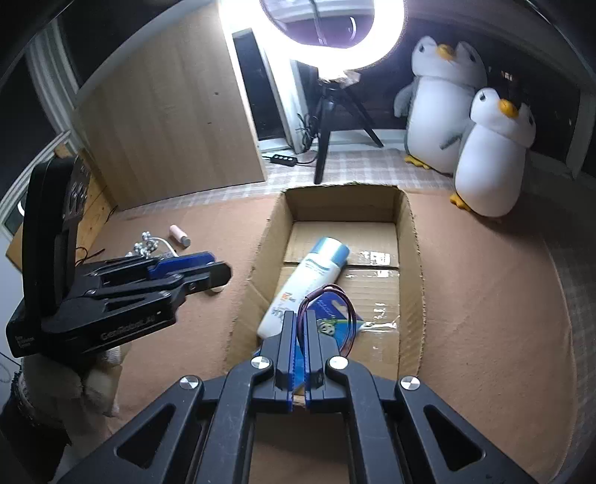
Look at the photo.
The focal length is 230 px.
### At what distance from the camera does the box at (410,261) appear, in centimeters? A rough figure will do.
Depth: 23 cm.

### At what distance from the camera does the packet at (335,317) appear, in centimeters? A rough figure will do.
Depth: 23 cm.

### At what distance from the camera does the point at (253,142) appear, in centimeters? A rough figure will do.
Depth: 40 cm.

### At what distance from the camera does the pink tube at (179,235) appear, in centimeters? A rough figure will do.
Depth: 40 cm.

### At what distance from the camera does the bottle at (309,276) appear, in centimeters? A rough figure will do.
Depth: 26 cm.

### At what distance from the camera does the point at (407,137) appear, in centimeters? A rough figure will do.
Depth: 38 cm.

